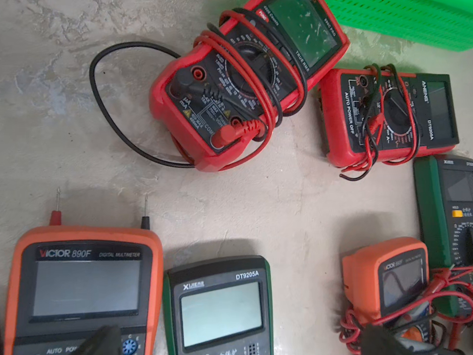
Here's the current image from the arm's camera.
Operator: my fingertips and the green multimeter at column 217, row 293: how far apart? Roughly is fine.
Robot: about 4 inches
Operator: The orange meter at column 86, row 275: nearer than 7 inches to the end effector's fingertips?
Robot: yes
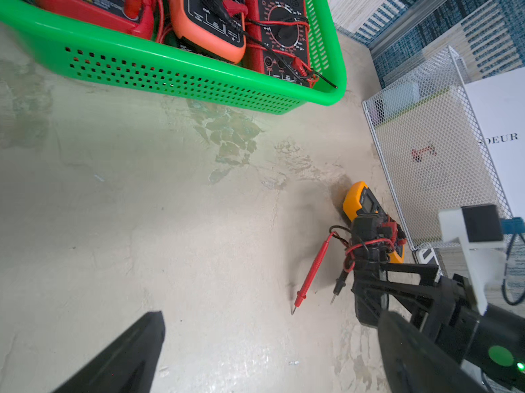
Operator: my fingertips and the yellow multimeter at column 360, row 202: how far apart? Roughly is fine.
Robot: about 12 inches
